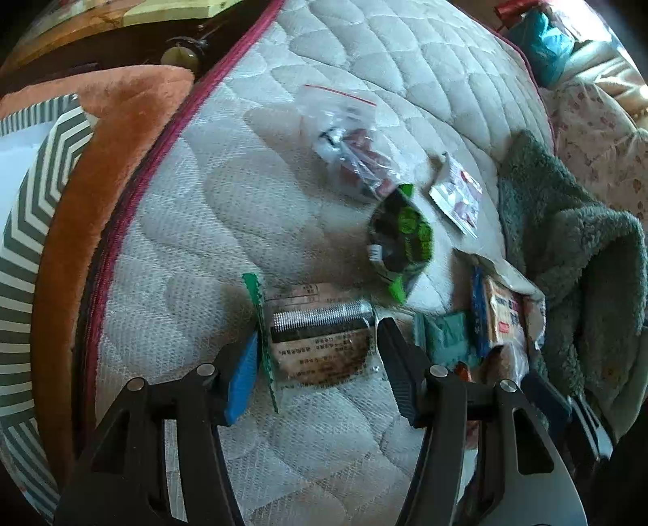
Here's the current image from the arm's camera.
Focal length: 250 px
Weighing pixel 515,298 against pixel 284,189 for camera distance, the nearer is pixel 284,189.
Relative to the camera, pixel 186,311 sits at a depth of 118mm.
Taking depth into account, pixel 367,445 and pixel 283,416 are 60mm apart.
The depth of pixel 137,249 is 116mm.
distance from pixel 515,298 to pixel 186,311 is roughly 280mm
Pixel 353,162 sits 132mm from the camera.
A string stretched from pixel 284,189 to pixel 137,249 would measure 97mm.
